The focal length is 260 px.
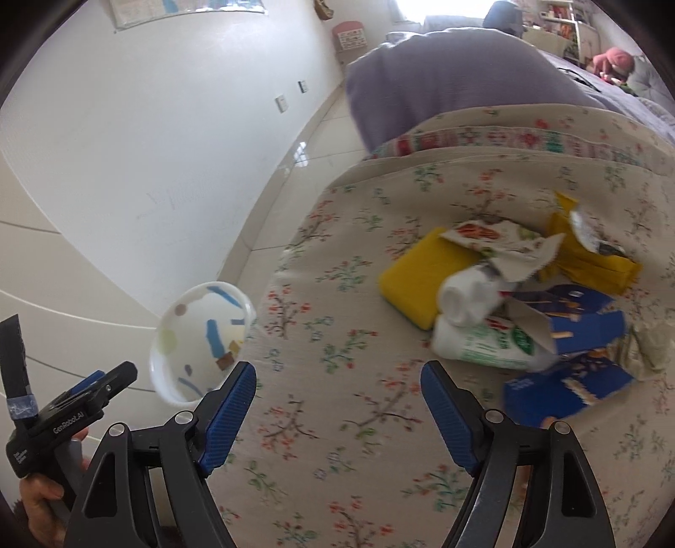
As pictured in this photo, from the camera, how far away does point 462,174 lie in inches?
7.80

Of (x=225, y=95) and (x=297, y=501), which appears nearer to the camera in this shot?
(x=297, y=501)

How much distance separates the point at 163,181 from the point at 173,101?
0.258m

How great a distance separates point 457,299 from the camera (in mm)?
164

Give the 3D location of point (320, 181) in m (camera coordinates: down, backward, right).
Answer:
(-0.477, -0.999, -0.078)

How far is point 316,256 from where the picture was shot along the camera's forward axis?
0.945ft

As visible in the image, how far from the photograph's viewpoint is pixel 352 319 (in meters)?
0.238

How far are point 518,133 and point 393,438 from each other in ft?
0.895

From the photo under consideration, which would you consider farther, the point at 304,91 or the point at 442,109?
the point at 304,91

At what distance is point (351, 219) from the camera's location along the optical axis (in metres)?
0.292

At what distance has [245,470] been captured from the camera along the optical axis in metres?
0.185

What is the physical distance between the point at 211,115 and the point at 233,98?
6.55 inches

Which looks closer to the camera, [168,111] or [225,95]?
[168,111]

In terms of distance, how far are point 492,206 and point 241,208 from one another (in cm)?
81.5

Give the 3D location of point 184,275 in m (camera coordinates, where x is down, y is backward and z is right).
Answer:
(-0.054, -0.602, -0.411)

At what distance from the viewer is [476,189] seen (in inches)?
7.64

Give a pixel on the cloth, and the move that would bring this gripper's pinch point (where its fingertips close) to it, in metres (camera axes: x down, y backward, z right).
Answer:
(337, 337), offset (0.001, -0.104, -0.003)

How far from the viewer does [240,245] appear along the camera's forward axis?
32.06 inches
